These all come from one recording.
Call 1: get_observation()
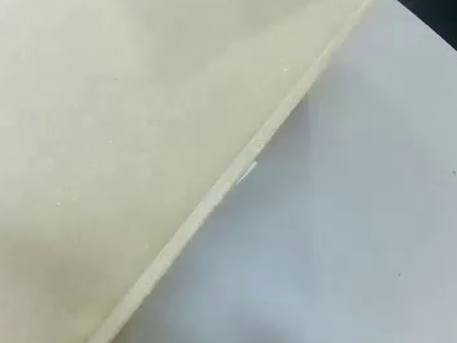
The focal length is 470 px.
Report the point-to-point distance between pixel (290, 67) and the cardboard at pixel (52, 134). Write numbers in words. nine centimetres
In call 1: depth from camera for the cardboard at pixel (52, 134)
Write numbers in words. thirteen centimetres
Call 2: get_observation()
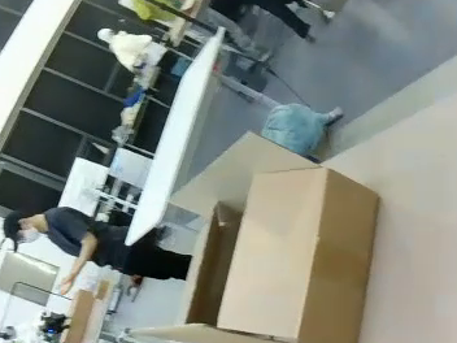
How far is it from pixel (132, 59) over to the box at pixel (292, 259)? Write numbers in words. five hundred seventy-one centimetres
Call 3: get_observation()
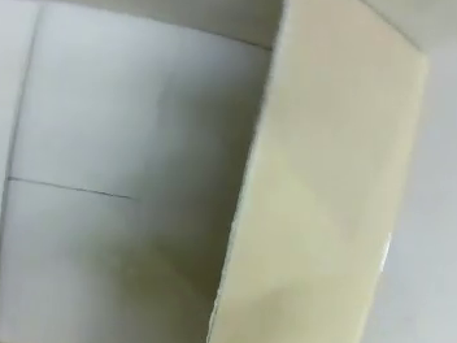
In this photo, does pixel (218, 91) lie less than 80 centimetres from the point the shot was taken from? yep
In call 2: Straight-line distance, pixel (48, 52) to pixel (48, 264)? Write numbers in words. three hundred six centimetres
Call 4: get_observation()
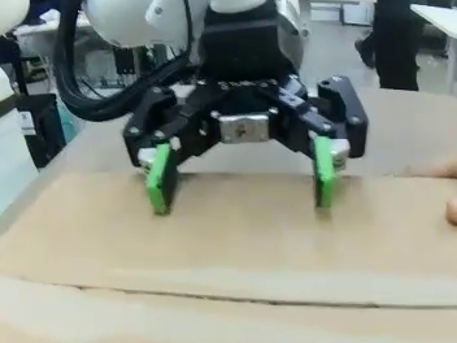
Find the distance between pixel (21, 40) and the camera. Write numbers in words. two hundred nineteen centimetres
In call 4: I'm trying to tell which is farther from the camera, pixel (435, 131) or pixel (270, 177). pixel (435, 131)
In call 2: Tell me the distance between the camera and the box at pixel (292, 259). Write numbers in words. fifty-nine centimetres
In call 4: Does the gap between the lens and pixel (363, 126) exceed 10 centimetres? yep
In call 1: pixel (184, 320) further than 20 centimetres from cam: yep
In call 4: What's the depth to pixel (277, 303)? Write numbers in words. twenty centimetres
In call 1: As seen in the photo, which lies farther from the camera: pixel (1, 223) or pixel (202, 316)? pixel (202, 316)
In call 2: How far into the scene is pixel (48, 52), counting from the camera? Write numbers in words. six hundred thirty-eight centimetres
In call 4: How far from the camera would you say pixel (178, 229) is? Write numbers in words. twenty-five centimetres
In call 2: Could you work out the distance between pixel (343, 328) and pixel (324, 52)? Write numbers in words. two hundred eighty-two centimetres
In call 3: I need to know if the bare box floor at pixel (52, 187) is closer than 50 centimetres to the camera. yep
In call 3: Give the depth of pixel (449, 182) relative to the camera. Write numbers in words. thirty-eight centimetres
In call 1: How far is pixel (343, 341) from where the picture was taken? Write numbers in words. twenty-six centimetres
